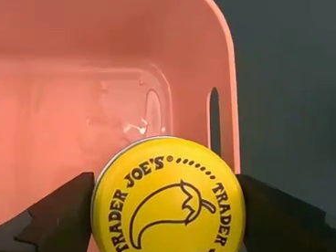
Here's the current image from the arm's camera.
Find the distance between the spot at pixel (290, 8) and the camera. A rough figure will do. 0.24m
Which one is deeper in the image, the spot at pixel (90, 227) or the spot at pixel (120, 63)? The spot at pixel (120, 63)
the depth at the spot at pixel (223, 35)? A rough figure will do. 0.14m
